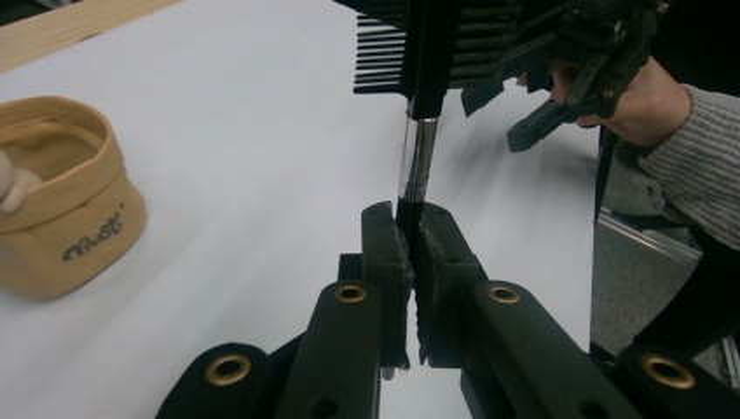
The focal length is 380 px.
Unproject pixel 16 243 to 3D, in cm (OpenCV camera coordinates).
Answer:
(-16.3, 1.6, 17.4)

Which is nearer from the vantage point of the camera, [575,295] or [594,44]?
[594,44]

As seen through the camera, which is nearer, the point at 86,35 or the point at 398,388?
the point at 398,388

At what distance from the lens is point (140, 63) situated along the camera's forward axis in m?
0.354

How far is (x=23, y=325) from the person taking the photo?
0.657 ft

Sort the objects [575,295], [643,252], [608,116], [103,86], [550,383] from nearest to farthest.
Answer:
[550,383]
[608,116]
[575,295]
[103,86]
[643,252]

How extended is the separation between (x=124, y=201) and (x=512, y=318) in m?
0.224

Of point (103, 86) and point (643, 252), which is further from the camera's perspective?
point (643, 252)

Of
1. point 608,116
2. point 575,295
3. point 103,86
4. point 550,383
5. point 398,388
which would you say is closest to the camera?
point 550,383

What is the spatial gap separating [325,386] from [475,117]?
1.328 feet

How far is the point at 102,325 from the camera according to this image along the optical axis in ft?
0.684

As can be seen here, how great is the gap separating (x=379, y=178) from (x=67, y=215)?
21.4cm

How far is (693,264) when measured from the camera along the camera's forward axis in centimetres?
124.1

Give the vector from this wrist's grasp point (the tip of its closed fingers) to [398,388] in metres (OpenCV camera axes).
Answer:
(0.007, 0.098, 0.109)

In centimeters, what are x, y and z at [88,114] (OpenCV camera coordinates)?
(-15.2, -5.1, 20.2)

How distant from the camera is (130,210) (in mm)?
222

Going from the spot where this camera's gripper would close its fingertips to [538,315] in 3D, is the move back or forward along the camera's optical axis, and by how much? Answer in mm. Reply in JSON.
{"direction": "back", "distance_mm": 47}

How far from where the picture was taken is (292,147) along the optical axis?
1.073ft

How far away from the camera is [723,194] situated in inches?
12.61

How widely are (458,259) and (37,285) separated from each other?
22.5 cm

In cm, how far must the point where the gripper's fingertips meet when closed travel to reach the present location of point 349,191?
20.0

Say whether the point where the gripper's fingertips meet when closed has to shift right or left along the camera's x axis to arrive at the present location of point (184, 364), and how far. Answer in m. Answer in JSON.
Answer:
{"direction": "left", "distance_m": 0.111}

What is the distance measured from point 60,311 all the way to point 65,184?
0.269 feet

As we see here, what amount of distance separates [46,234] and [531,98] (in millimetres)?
483

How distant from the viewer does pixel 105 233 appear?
209 mm

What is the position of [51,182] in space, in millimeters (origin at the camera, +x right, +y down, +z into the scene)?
(-143, -12, 168)

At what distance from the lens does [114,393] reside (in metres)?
0.190
